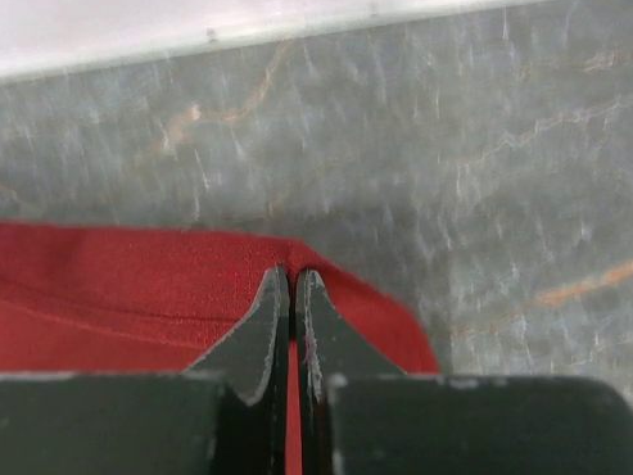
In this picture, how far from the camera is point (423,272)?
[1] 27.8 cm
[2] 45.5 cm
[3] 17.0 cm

[1] 27.8 cm

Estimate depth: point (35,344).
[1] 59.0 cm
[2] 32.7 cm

[2] 32.7 cm

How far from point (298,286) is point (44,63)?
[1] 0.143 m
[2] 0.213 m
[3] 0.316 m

[3] 0.316 m

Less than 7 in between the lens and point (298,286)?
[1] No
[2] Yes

[2] Yes

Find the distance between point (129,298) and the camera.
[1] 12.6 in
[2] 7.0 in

[1] 12.6 in

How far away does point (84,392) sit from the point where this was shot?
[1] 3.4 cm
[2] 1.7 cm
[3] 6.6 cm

[1] 3.4 cm

